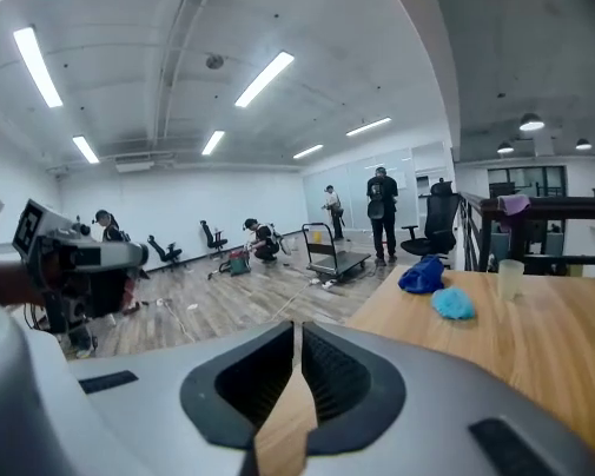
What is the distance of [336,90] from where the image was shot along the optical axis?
3416mm

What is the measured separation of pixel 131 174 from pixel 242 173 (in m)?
3.664

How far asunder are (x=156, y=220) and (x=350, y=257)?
5.358 metres

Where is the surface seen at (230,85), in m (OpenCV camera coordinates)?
(-1.311, -3.019, 2.713)

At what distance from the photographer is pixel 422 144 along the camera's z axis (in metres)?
4.036

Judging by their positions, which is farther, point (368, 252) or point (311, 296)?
point (368, 252)

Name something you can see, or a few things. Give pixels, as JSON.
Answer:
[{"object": "clear cup", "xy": [510, 279]}]

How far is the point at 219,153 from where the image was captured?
507.9cm

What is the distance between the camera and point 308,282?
2.595 m

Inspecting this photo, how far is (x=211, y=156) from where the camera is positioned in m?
4.929

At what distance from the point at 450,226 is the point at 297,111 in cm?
451.8

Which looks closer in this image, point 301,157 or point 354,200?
point 354,200

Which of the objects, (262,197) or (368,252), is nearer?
(368,252)

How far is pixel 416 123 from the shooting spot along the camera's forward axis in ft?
12.918

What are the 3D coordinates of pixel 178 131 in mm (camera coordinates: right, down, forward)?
(-3121, -2810, 3697)

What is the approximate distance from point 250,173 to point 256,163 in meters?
0.589

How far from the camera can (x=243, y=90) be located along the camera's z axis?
2.958m

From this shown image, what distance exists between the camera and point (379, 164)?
5074 millimetres
